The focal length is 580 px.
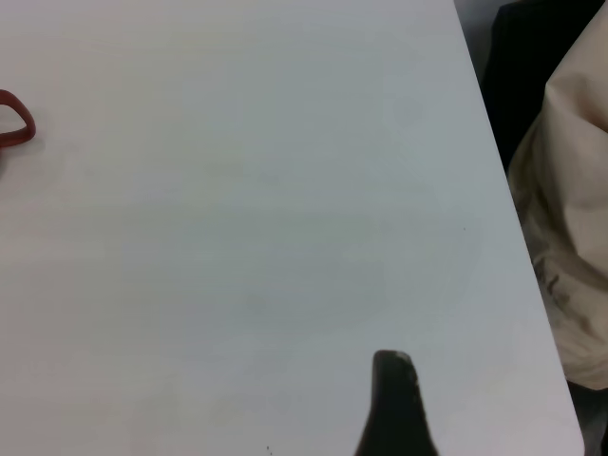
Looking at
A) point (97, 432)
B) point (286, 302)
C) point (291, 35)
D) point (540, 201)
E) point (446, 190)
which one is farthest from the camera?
point (540, 201)

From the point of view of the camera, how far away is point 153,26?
2.093 ft

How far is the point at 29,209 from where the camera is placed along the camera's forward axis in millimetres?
516

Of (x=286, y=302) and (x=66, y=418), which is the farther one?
(x=286, y=302)

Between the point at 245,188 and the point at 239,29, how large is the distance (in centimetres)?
21.0

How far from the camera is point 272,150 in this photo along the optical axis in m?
0.577

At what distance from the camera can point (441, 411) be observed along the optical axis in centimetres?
47.1

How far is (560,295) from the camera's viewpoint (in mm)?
674

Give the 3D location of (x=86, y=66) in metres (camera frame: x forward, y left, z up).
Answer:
(0.599, 0.218, 0.171)

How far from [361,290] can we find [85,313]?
235 millimetres

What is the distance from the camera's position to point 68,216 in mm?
517

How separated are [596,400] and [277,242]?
0.562 metres

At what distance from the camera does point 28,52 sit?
0.599 meters

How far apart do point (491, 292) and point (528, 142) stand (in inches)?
12.99

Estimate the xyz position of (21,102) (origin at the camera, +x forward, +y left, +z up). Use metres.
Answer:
(0.556, 0.264, 0.125)

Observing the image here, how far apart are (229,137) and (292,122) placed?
6.8 centimetres

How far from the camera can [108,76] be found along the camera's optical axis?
0.597 metres

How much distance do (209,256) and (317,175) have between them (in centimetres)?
13.7

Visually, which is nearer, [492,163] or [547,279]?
[492,163]

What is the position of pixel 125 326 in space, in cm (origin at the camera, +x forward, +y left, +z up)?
(47.6, 14.1, -7.7)

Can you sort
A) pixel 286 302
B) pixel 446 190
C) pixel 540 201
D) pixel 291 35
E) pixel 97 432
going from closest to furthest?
pixel 97 432 < pixel 286 302 < pixel 446 190 < pixel 291 35 < pixel 540 201

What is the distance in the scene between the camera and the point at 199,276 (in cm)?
50.4
